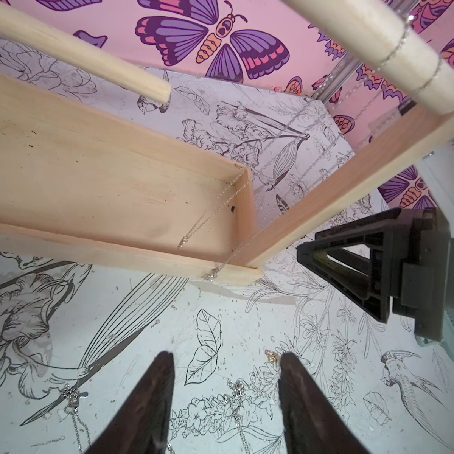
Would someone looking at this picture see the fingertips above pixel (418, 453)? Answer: yes
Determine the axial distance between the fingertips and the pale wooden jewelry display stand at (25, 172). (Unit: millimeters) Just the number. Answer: 175
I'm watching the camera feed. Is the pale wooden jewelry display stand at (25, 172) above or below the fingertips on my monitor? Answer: above
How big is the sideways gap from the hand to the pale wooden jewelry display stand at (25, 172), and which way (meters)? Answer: left 0.194
